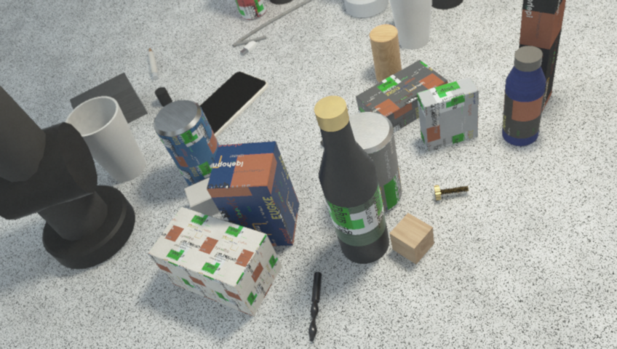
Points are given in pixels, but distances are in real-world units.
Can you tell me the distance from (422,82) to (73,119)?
0.496 meters

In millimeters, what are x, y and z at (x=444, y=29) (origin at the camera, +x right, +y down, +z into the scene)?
(221, -237, 904)

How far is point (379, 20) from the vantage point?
37.66 inches

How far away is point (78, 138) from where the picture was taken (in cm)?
70.2

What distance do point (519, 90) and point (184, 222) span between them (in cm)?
42.7

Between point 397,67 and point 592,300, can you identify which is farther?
point 397,67

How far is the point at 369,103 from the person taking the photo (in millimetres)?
774

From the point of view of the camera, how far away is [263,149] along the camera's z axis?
641mm

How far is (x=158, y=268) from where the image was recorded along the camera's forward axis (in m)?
0.721

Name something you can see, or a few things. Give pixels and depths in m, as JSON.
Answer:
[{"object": "cylinder", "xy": [385, 51], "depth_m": 0.799}]

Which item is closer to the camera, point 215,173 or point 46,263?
point 215,173

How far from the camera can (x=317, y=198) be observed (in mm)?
739

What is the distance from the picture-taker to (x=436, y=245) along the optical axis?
2.149 feet

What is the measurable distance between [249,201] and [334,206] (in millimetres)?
106

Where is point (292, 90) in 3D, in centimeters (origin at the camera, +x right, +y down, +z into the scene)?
(-2.6, -13.5, 88.9)

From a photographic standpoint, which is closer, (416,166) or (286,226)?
(286,226)

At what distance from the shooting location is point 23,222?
82.9 centimetres

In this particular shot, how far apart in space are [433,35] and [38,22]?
2.845 ft
